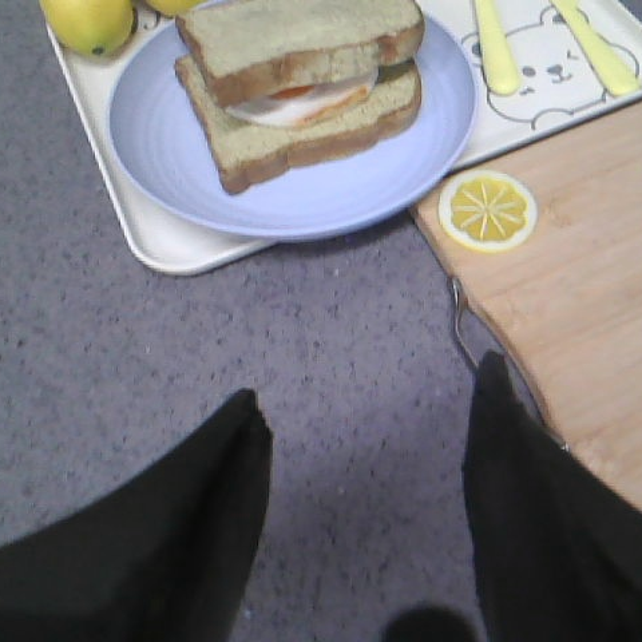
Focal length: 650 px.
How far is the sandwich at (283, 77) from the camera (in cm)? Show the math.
Actual size ≈ 14.9 cm
Edges: (192, 108), (423, 31)
Size in pixels = √((423 - 192)² + (108 - 31)²) = 243 px
Distance from the camera = focal length × actual size / size in pixels = 650 × 14.9 / 243 = 39.9 cm
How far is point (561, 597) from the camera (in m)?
0.079
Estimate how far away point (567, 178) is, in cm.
39.5
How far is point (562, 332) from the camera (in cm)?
34.6
